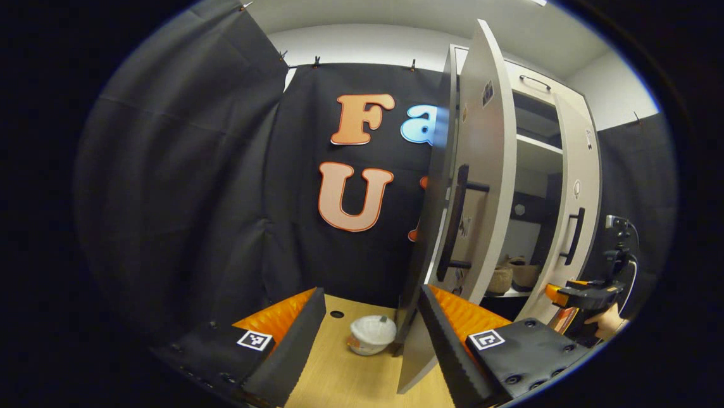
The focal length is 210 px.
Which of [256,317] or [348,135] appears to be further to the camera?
[348,135]

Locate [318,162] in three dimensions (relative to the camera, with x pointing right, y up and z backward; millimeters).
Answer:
(-200, 214, -894)

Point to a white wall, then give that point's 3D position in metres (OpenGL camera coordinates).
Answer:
(360, 43), at (-0.032, 1.167, -0.906)

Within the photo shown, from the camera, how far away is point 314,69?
87.2cm

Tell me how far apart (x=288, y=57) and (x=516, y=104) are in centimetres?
143.4

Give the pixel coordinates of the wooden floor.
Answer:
(347, 379)

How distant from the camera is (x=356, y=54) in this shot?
0.905 meters

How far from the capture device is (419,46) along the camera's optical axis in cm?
81.4

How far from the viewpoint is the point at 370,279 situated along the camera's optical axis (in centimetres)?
85.6

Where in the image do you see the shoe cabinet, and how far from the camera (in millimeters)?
[537,151], 405 millimeters

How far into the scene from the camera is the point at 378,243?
84.6cm

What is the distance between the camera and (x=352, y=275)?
2.865ft

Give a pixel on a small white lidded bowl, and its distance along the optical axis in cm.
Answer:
(371, 334), 44.2 cm

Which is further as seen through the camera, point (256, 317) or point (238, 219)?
point (238, 219)

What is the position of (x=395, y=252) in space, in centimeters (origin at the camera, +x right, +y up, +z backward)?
(14.2, -23.6, -83.3)

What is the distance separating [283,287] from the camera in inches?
34.45

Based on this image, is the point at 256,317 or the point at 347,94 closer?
the point at 256,317

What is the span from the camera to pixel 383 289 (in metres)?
0.847

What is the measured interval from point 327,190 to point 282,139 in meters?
0.355

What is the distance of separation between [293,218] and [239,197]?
0.280 m

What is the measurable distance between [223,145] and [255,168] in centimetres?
20.6
